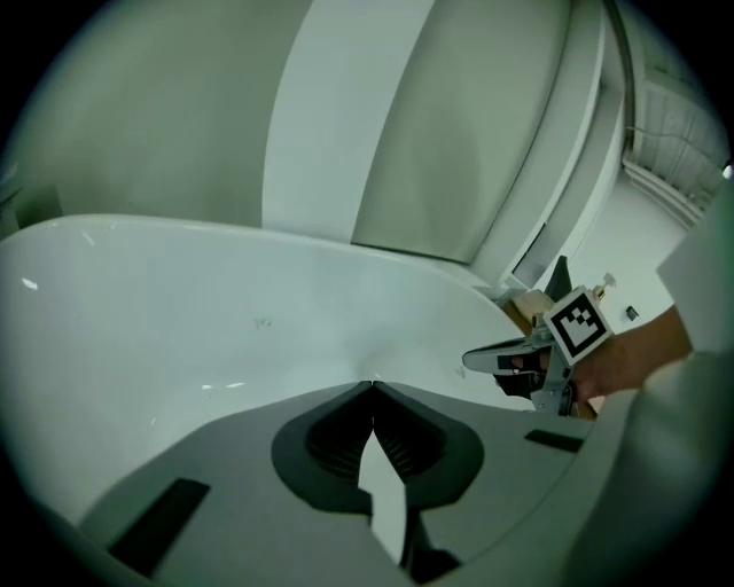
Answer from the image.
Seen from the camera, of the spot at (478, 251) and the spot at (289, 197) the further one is the spot at (478, 251).
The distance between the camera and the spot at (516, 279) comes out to 131.0 centimeters.
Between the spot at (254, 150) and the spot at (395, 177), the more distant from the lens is the spot at (395, 177).
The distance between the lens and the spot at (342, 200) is 34.7 centimeters.
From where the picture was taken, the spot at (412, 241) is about 69.6 centimeters away.
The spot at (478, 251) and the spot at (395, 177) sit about 67.9 centimeters from each other.
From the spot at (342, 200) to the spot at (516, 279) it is 171.3 centimeters.
